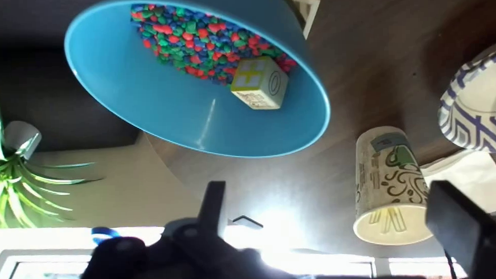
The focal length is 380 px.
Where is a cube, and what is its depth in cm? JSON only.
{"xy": [258, 84], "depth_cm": 27.2}
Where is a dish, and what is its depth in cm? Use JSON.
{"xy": [473, 117], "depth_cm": 39.8}
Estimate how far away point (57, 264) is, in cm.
144.6
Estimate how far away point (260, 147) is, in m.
0.31
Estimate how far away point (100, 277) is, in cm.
9.4
